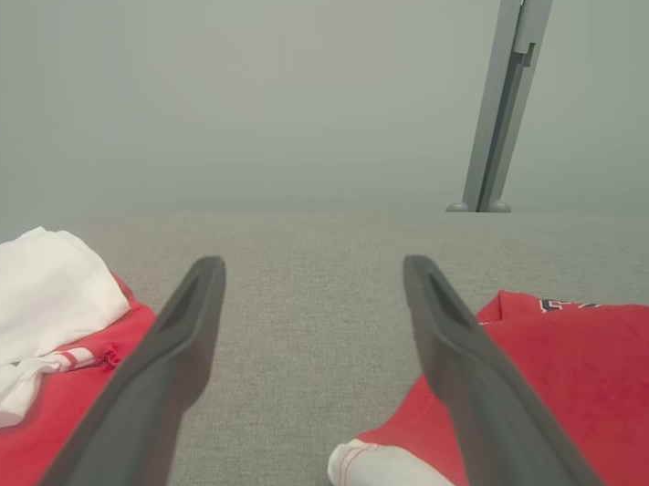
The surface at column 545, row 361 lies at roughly 229mm from the camera.
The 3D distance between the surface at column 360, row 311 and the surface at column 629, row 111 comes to 648mm.
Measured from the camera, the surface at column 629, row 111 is 704mm away.
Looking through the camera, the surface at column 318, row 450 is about 235mm away.
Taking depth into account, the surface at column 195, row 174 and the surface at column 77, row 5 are 291mm apart.
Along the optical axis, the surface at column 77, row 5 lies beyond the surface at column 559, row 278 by 249mm.
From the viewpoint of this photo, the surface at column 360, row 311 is 328mm away.
